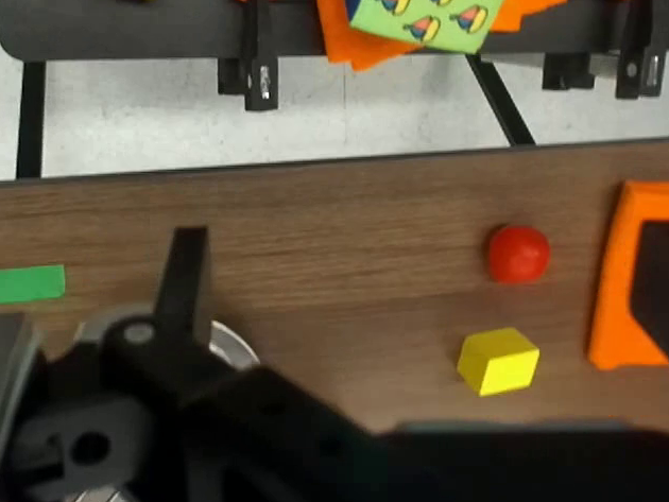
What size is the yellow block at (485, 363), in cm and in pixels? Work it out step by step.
Real span ≈ 6.3 cm
Endpoints: (457, 368), (538, 354)
Span in the image = √((538 − 457)² + (368 − 354)²) = 82 px
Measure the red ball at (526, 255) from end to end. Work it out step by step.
Real span ≈ 4.3 cm
Endpoints: (487, 255), (549, 255)
Span in the image = 549 − 487 = 62 px
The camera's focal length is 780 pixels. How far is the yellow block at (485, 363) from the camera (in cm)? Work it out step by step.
Distance = focal length × real span ÷ span in the image = 780 × 6.3 ÷ 82 = 59.9 cm
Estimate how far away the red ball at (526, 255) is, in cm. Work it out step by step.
Distance = focal length × real span ÷ span in the image = 780 × 4.3 ÷ 62 = 54.1 cm
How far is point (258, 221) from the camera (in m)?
0.552
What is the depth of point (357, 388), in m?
0.596
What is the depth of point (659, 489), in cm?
8.6
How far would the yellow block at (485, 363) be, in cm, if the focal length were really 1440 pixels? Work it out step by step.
Distance = focal length × real span ÷ span in the image = 1440 × 6.3 ÷ 82 = 110.6 cm
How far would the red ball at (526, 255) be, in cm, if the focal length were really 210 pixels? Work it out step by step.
Distance = focal length × real span ÷ span in the image = 210 × 4.3 ÷ 62 = 14.6 cm
